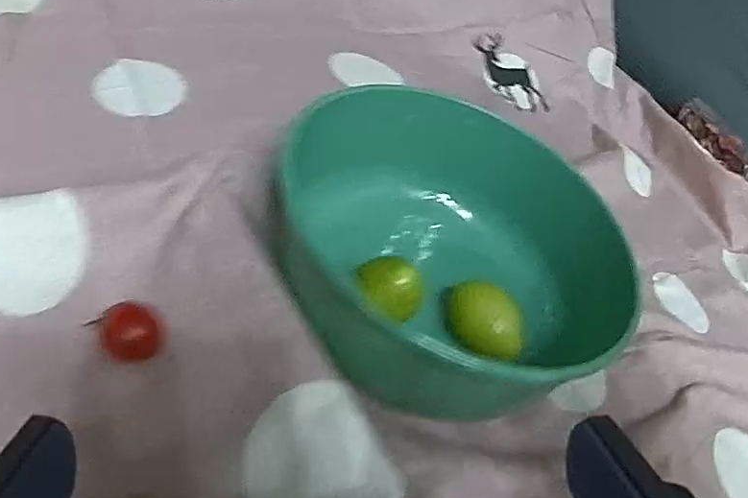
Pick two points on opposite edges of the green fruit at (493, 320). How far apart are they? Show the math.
Actual span ≈ 4.2 cm
Endpoints: (446, 320), (521, 320)
Span in the image = 521 − 446 = 75 px
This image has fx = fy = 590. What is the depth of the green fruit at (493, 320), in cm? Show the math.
Depth = focal length × actual span ÷ span in the image = 590 × 4.2 ÷ 75 = 33.0 cm
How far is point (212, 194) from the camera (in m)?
0.309
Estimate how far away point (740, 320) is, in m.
0.476
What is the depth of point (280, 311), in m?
0.270
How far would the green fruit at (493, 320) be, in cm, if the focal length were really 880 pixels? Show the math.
Depth = focal length × actual span ÷ span in the image = 880 × 4.2 ÷ 75 = 49.3 cm
